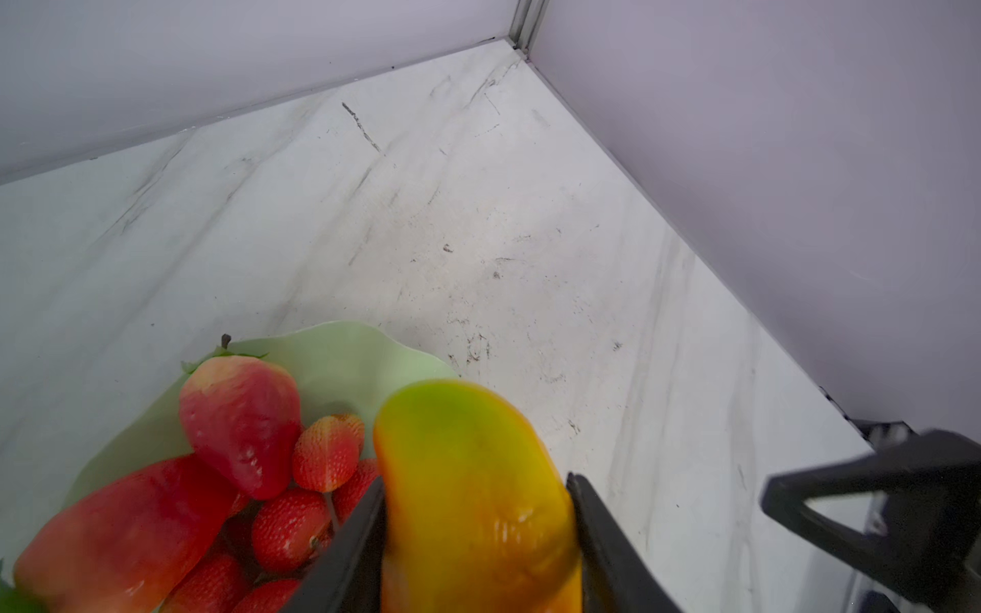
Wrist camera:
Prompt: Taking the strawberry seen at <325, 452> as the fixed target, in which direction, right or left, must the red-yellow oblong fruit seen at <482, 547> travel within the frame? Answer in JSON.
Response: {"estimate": "left"}

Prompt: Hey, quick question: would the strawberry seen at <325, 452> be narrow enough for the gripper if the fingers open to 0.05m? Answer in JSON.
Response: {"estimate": true}

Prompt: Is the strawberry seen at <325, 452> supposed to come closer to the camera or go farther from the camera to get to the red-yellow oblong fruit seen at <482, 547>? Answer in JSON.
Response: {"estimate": "closer"}

